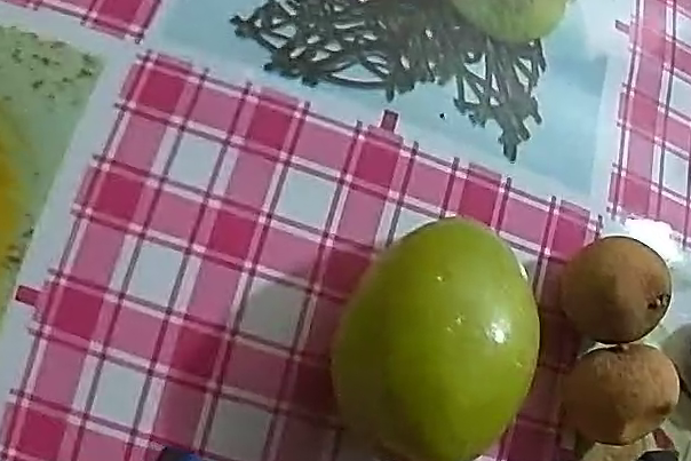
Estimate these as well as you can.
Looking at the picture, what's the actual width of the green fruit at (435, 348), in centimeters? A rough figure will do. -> Probably around 4 centimeters.
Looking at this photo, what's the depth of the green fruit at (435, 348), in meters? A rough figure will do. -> It's about 0.12 meters away.
